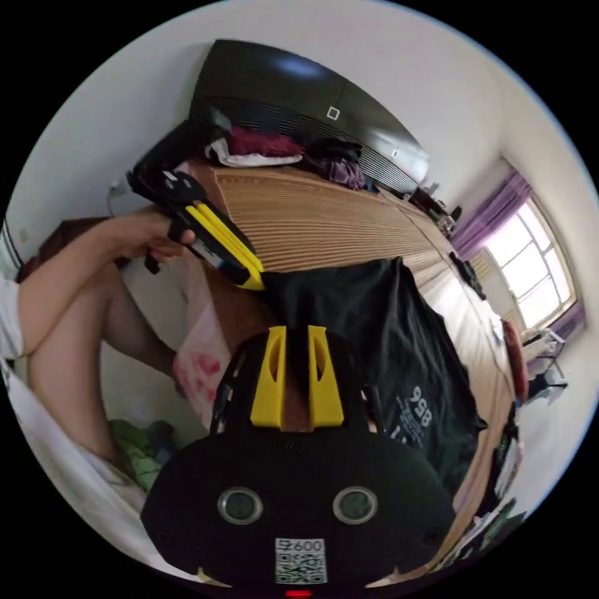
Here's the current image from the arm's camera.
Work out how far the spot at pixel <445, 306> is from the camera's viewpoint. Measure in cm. 77.2
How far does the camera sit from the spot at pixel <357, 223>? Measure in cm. 79.2
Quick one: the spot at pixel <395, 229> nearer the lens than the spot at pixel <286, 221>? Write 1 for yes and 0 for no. 0
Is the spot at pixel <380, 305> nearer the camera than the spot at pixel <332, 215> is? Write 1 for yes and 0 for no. 1
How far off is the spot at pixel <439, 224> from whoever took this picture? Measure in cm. 237.7
